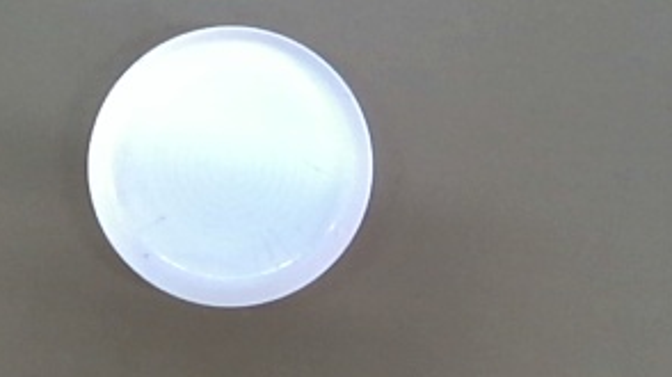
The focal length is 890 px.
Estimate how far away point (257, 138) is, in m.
0.59
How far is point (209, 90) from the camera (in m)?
0.58
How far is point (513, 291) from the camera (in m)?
0.61
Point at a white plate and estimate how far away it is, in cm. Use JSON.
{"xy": [229, 170], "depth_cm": 58.9}
